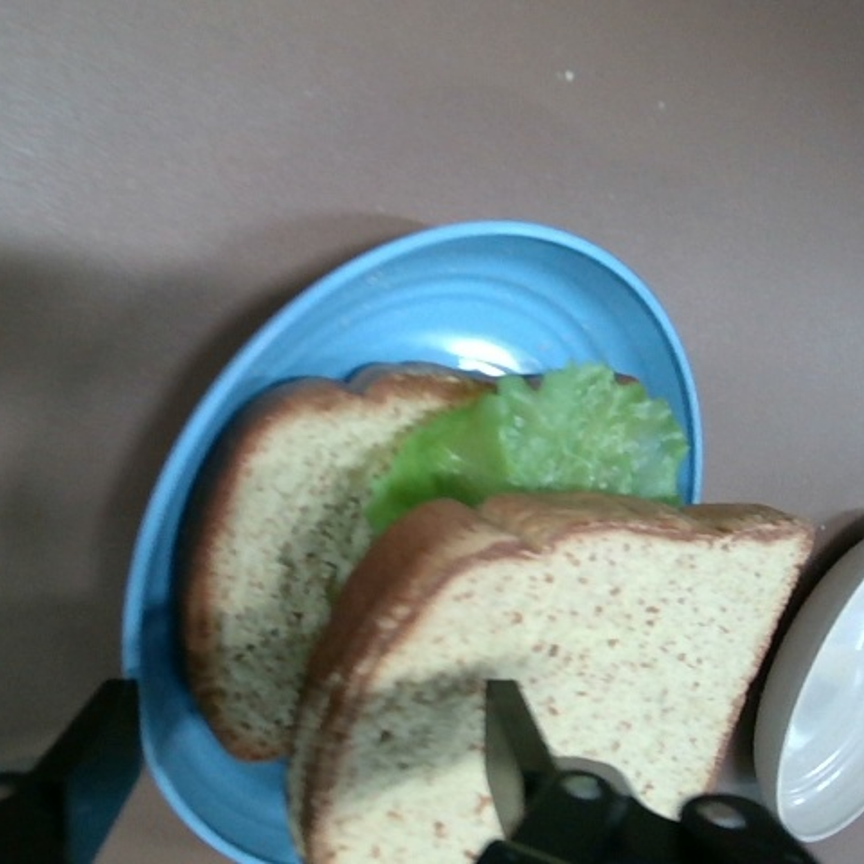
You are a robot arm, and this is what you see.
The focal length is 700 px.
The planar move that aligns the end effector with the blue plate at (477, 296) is 1.8 inches to the right and 3.9 inches up.
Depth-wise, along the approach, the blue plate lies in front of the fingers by 1.8 inches.
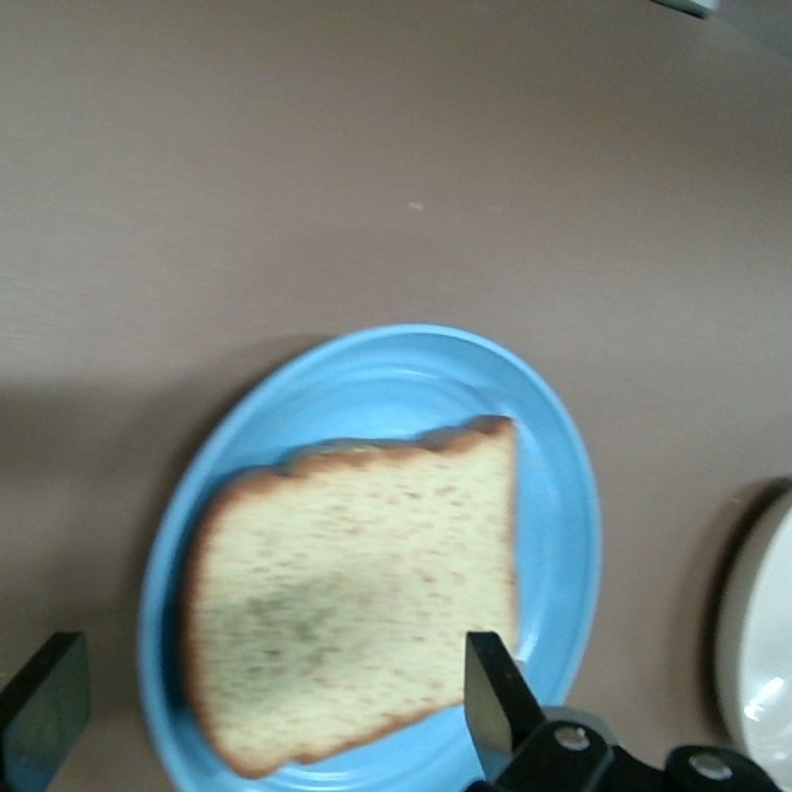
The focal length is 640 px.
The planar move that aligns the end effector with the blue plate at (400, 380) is 1.7 inches to the right and 2.5 inches up.
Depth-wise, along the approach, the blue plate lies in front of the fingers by 3.7 inches.
